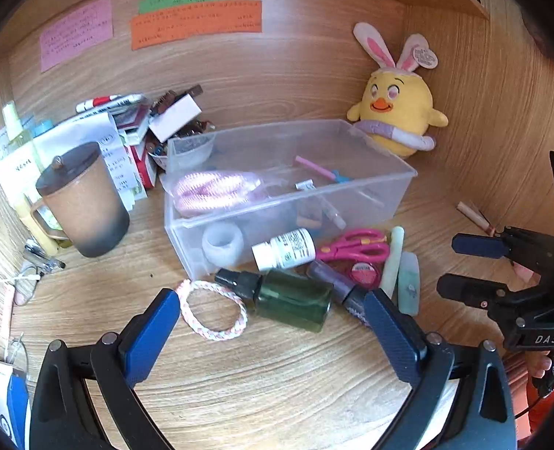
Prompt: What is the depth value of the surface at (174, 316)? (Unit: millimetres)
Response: 98 millimetres.

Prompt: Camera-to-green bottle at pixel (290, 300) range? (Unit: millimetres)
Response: 152 millimetres.

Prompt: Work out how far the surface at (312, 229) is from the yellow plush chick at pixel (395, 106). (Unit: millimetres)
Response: 279 millimetres.

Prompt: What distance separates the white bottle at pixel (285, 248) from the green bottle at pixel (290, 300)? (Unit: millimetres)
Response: 46 millimetres.

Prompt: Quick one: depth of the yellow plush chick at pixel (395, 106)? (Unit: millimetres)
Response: 307 millimetres.

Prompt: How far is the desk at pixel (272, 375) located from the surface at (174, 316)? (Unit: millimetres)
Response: 96 millimetres.

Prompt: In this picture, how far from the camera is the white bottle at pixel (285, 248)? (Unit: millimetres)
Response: 183 millimetres.

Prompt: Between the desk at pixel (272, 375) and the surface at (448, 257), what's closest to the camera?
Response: The desk at pixel (272, 375).

